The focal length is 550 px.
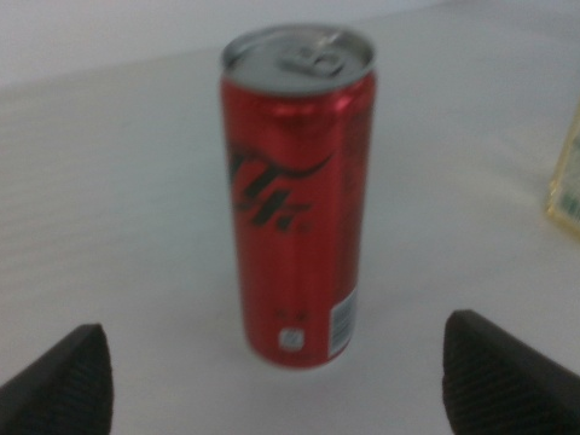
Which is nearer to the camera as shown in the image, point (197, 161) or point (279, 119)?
point (279, 119)

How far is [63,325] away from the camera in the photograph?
0.951 feet

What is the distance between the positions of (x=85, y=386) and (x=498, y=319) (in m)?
0.239

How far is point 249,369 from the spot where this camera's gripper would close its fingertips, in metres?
0.155

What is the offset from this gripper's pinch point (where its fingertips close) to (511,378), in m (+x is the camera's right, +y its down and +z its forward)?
(0.038, -0.004, -0.027)

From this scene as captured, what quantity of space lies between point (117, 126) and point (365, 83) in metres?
0.326

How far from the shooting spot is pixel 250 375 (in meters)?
0.264

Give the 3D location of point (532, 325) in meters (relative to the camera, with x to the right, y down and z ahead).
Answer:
(0.123, 0.055, 0.286)

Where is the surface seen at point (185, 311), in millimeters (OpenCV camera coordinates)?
(-57, 51, 297)

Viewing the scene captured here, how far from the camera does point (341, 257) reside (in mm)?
221

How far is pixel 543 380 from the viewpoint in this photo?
0.088 metres

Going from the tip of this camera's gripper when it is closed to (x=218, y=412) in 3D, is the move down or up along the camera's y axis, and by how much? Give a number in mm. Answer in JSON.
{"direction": "down", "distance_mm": 58}

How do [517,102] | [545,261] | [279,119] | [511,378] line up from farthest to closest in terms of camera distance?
1. [517,102]
2. [545,261]
3. [279,119]
4. [511,378]

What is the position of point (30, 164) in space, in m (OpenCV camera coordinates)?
(-0.202, -0.041, 0.420)

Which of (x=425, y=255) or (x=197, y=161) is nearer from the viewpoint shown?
(x=425, y=255)

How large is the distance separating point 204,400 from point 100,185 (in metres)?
0.203

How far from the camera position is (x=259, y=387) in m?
0.259

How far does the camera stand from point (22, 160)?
426 mm

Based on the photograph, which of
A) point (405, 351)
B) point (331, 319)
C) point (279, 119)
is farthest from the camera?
point (405, 351)

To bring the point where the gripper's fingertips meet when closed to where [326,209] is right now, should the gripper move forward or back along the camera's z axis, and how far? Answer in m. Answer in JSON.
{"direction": "forward", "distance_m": 0.077}

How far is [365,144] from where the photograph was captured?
207 millimetres

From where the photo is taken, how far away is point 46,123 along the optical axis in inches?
18.66

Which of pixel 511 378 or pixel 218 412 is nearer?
pixel 511 378

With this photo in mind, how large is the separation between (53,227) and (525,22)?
20.97 inches

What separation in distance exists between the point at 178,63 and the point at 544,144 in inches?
14.12

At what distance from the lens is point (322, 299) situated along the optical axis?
22.9cm

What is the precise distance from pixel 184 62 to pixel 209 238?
29.4 centimetres
